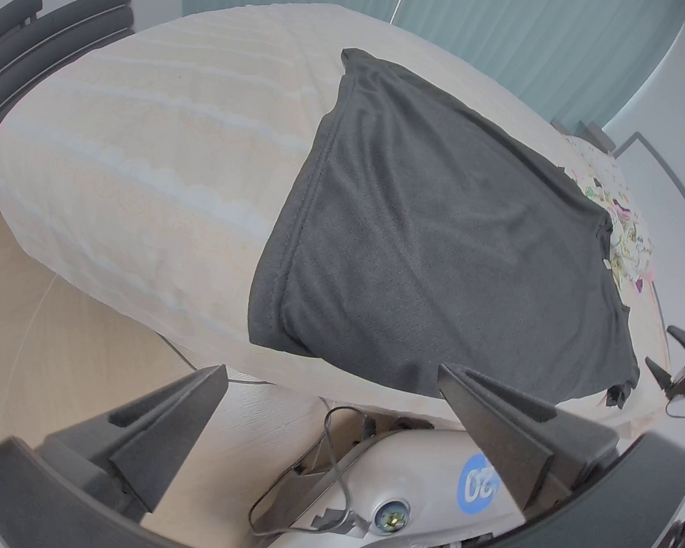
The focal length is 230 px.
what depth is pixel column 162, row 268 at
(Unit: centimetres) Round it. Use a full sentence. Pixel column 162, row 268 appears at a camera distance of 11 cm.
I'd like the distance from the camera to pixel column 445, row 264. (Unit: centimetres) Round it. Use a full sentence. In this image, the depth of pixel column 445, row 264 is roughly 14 cm.
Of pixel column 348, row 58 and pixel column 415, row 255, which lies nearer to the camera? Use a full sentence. Pixel column 348, row 58 and pixel column 415, row 255 differ in depth, and the closer of them is pixel column 415, row 255.
